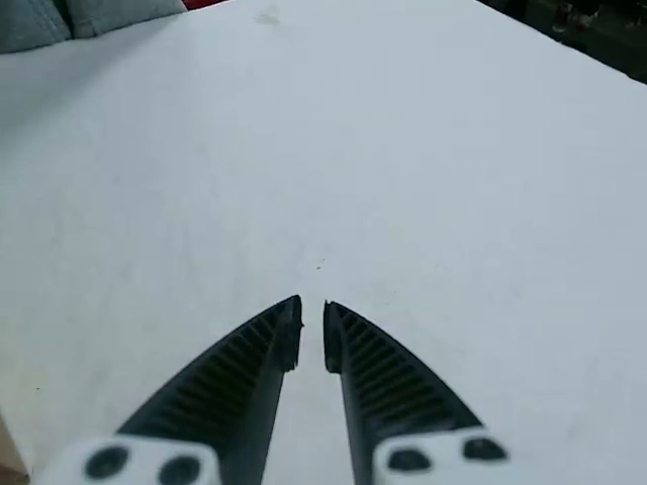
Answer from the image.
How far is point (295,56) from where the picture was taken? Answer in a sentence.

Its depth is about 39.5 centimeters.

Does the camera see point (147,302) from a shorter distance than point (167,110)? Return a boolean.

true

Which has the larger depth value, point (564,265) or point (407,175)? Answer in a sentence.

Point (407,175) is the more distant one.

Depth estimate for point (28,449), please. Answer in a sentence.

That's 20.6 centimeters.

